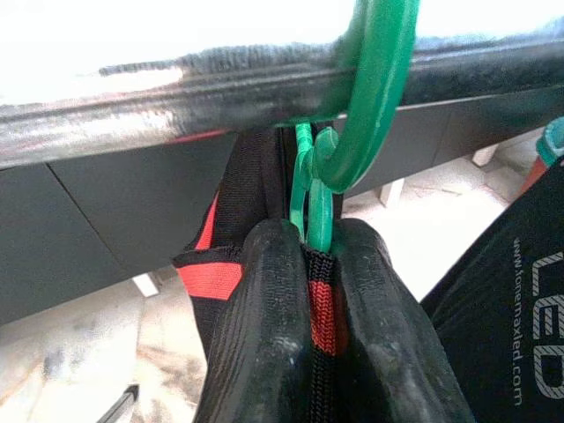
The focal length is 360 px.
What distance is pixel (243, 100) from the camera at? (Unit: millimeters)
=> 67 mm.
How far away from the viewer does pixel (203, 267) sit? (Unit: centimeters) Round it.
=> 14 cm.
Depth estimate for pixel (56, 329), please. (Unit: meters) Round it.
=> 0.84 m.
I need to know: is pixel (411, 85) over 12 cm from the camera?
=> No.
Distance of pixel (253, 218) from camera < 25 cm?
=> Yes.
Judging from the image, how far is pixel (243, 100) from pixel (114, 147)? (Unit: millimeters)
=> 26 mm.
